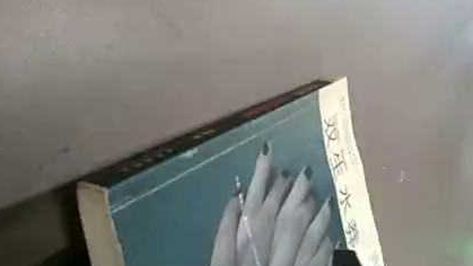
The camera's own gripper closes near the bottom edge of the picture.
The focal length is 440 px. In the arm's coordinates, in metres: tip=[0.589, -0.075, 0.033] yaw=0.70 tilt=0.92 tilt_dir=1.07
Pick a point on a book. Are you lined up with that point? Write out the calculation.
Book: at (213, 229)
Spot straight below the gripper: (208, 257)
Error right in the image ≈ 0.003 m
Error up in the image ≈ 0.009 m
Image right, in the arm's axes = (cos(yaw), sin(yaw)) = (cos(0.70), sin(0.70)) = (0.765, 0.644)
Image up, in the arm's axes = (-sin(yaw), cos(yaw)) = (-0.644, 0.765)
Move = error right × image right + error up × image up = 0.003 × (0.765, 0.644) + 0.009 × (-0.644, 0.765) = (-0.004, 0.009) m
Target = tip + move = (0.589, -0.075) + (-0.004, 0.009) = (0.585, -0.066) m
Length of the move = √((-0.004)² + 0.009²) = 0.010 m
Lined up (within 0.02 m)? 0.010 < 0.02, so yes
